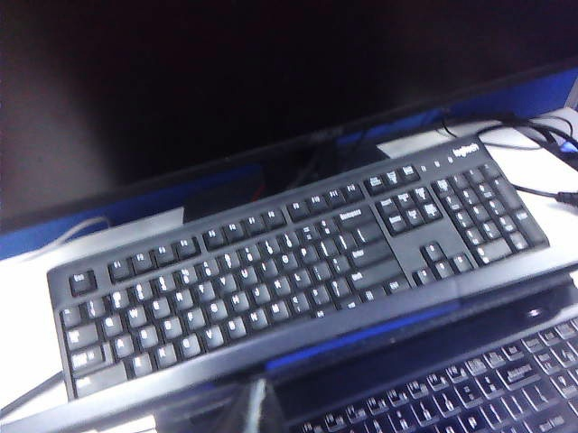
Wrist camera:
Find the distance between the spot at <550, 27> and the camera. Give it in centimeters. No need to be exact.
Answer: roughly 34 centimeters
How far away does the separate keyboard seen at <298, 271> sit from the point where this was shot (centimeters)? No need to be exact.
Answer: roughly 37 centimeters
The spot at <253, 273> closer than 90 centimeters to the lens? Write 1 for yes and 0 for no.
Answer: 1
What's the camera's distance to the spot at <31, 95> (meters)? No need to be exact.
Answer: roughly 0.23 meters
